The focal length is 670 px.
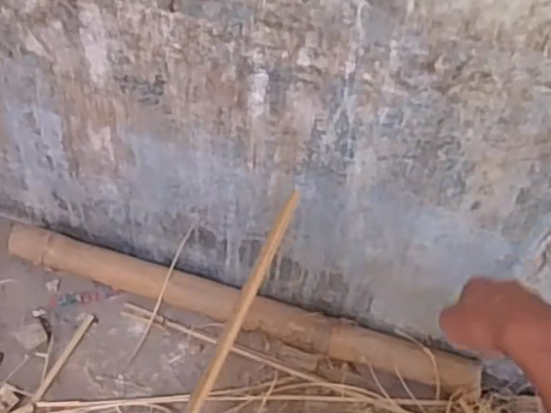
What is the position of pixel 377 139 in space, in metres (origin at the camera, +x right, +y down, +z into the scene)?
(0.132, -0.087, 0.901)

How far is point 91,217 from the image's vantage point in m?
1.24

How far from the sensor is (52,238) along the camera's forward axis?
1.24 metres

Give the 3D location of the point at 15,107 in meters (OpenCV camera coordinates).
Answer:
(-0.437, -0.167, 1.085)

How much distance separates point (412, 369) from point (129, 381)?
47.4 centimetres

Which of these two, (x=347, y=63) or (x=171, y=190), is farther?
(x=171, y=190)

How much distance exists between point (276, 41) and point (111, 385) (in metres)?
0.64

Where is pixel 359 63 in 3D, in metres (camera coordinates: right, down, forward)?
(0.099, -0.173, 0.823)

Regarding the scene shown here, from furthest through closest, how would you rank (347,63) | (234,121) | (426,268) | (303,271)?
1. (303,271)
2. (426,268)
3. (234,121)
4. (347,63)

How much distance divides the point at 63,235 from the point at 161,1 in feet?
1.89

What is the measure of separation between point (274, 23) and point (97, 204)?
1.801ft

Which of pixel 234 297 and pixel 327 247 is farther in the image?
pixel 234 297

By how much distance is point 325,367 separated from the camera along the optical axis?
3.797ft

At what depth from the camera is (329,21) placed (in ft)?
2.61

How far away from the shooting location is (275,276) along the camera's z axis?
119.5 centimetres

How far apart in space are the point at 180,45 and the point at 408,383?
2.177ft

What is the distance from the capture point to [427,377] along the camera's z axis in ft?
3.71

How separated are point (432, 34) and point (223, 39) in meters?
0.26

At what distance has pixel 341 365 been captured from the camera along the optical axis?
1.18 meters

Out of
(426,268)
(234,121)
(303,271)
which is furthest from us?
(303,271)

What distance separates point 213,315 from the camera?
122.2cm

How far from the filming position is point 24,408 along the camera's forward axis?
3.454ft

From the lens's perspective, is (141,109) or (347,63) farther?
(141,109)
